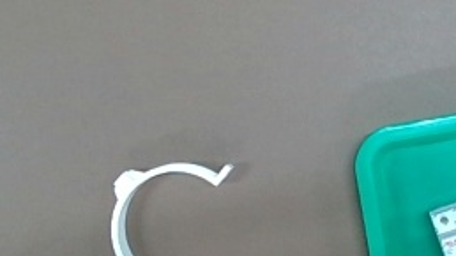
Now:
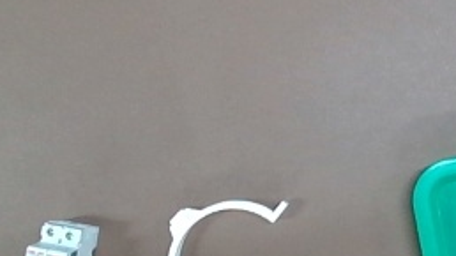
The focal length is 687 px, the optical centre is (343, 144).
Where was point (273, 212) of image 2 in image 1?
[217, 176]
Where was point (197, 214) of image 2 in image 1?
[141, 176]
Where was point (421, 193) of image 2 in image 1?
[365, 159]
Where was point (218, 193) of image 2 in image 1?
[162, 155]
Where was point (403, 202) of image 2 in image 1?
[348, 167]
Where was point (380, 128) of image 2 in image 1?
[327, 92]
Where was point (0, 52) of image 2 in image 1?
out of view
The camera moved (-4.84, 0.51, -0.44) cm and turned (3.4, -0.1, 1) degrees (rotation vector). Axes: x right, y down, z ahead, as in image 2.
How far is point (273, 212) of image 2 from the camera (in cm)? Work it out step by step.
Same point in image 1: (217, 176)
Lens distortion: small
Without the rotation = (217, 176) rotated by (-3.4, 0.1, -1) degrees = (219, 219)
Shift in x = 219 - 273 = -54 px
Pixels from centre = 219 - 343 = -124 px
Depth = (focal length * move right - pixels from centre * move ahead) / shift = (687 * (-4.84) - (-124) * (-0.44)) / (-54) = (-3325.08 - 54.56) / (-54) = -3379.64 / (-54) = 62.6 cm
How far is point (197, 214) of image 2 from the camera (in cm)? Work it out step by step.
Same point in image 1: (141, 176)
Lens distortion: small
Without the rotation = (141, 176) rotated by (-3.4, 0.1, -1) degrees = (142, 221)
Shift in x = 142 - 197 = -55 px
Pixels from centre = 142 - 343 = -201 px
Depth = (focal length * move right - pixels from centre * move ahead) / shift = (687 * (-4.84) - (-201) * (-0.44)) / (-55) = (-3325.08 - 88.44) / (-55) = -3413.52 / (-55) = 62.1 cm
